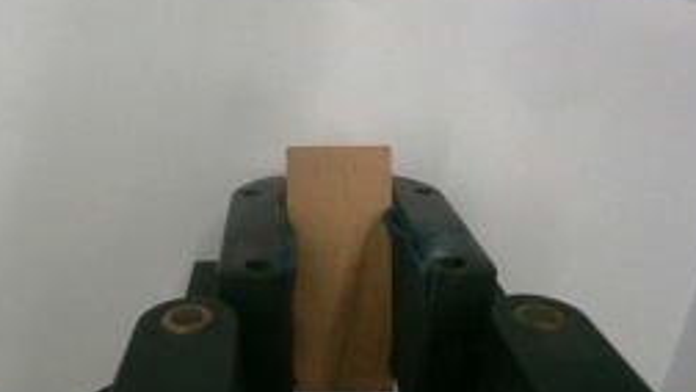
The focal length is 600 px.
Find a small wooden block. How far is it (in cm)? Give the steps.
Location: (335, 178)
Edges: (339, 147), (339, 390)
Apparent span = 390 - 147 = 243 px
True span ≈ 3.9 cm
Depth = focal length · true span / apparent span = 600 · 3.9 / 243 = 9.6 cm
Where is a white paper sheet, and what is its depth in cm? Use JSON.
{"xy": [120, 67], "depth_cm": 10.6}
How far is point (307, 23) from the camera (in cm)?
10.6
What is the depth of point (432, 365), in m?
0.082
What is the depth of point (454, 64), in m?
0.106
